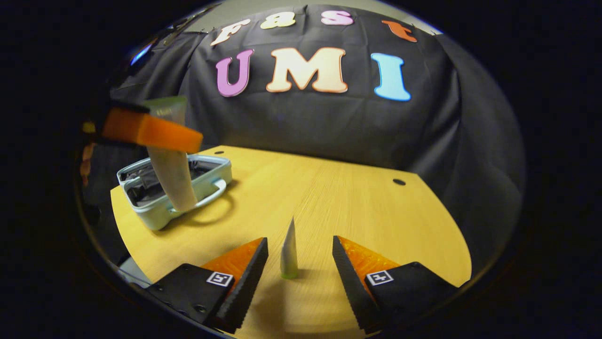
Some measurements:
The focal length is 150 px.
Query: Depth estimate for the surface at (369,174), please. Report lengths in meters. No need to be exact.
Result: ~0.58 meters
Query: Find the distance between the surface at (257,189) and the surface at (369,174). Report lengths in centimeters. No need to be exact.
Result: ~44 centimeters
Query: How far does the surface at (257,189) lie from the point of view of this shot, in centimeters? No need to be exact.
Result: ~44 centimeters
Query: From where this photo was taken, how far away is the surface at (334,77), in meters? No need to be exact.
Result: ~0.55 meters
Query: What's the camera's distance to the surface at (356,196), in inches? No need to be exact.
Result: ~17 inches
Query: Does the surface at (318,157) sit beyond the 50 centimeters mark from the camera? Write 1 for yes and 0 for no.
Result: 1
